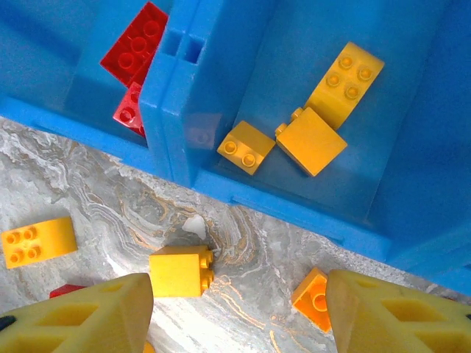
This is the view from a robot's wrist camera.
- If the orange-yellow brick at 45,240 is handed over to where the yellow brick at 355,68 sits, which way does it travel in the image, left or right?
- right
- A curtain drawn sideways across the camera's view hides the yellow brick at 355,68 sooner than the orange-yellow brick at 45,240. Was it drawn from the right or left?
- right
- In a y-up frame laid over the photo, is the y component of the offset vector from the orange-yellow brick at 45,240 toward the yellow brick at 355,68 negative or positive?
- positive
- If y grows downward from the top of the photo, does the orange-yellow brick at 45,240 have a smaller y than the yellow brick at 355,68?
- no
